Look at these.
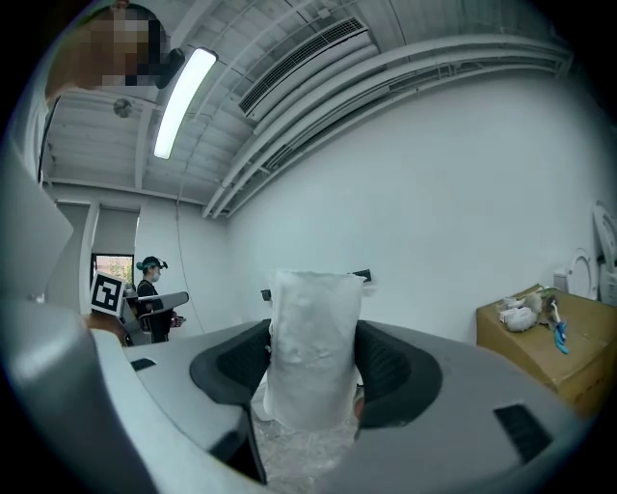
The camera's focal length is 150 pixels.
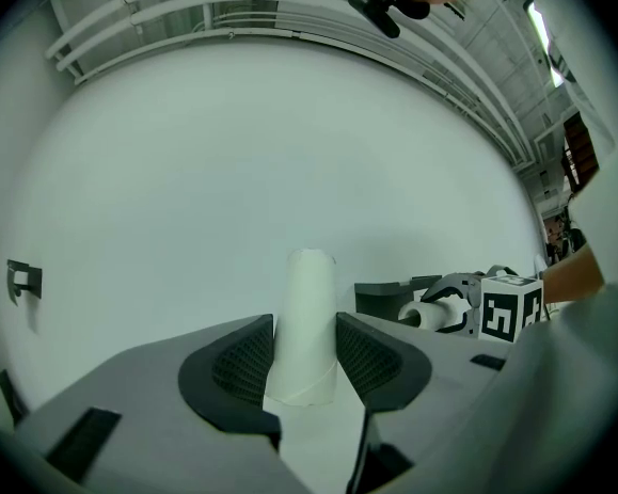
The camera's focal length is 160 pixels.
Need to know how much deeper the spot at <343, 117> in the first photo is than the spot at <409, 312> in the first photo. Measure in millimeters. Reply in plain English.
The additional distance from the camera to the spot at <343, 117> in the first photo, beyond the spot at <409, 312> in the first photo, is 365 millimetres.
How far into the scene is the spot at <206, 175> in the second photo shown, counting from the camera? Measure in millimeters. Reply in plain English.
The photo places the spot at <206, 175> in the second photo shown at a depth of 306 millimetres.
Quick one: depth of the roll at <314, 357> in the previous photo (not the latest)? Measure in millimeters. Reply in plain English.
The roll at <314, 357> in the previous photo (not the latest) has a depth from the camera of 77 millimetres.
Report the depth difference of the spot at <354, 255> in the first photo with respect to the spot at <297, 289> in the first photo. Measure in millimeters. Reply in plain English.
The spot at <354, 255> in the first photo sits deeper in the scene than the spot at <297, 289> in the first photo, by 1141 millimetres.
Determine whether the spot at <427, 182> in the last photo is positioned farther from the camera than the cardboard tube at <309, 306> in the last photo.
Yes
